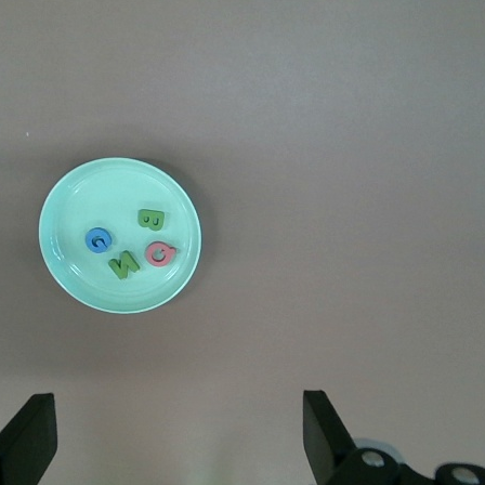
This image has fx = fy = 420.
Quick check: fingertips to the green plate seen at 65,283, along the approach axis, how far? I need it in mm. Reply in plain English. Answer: The approach depth from the fingertips to the green plate seen at 65,283 is about 367 mm.
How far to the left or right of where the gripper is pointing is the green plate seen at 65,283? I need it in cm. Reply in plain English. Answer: The left/right displacement of the green plate seen at 65,283 relative to the tool tip is 16.5 cm left.
